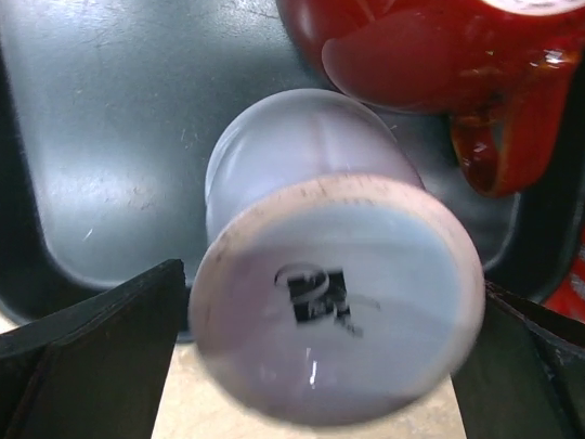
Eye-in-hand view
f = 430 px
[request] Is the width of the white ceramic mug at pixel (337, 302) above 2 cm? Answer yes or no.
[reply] yes
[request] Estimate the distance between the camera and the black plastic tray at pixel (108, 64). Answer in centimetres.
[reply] 16.0
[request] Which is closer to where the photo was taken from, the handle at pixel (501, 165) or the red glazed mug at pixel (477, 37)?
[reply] red glazed mug
